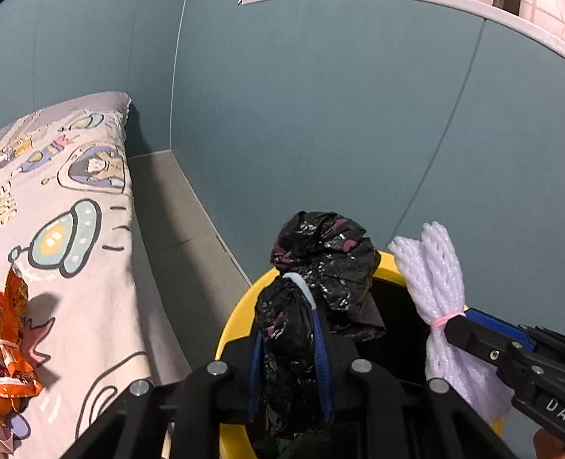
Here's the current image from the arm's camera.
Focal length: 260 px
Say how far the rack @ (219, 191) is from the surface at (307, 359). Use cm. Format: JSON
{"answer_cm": null}
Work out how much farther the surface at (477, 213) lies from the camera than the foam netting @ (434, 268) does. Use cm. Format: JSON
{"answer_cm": 9.0}
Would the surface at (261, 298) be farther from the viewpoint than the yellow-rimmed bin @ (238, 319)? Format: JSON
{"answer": false}
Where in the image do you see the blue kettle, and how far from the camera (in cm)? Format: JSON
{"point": null, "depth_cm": null}
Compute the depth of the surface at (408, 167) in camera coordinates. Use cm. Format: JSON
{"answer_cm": 31.3}
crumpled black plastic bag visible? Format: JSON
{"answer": true}
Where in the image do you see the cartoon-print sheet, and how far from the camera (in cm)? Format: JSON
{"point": [79, 206], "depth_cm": 31.6}
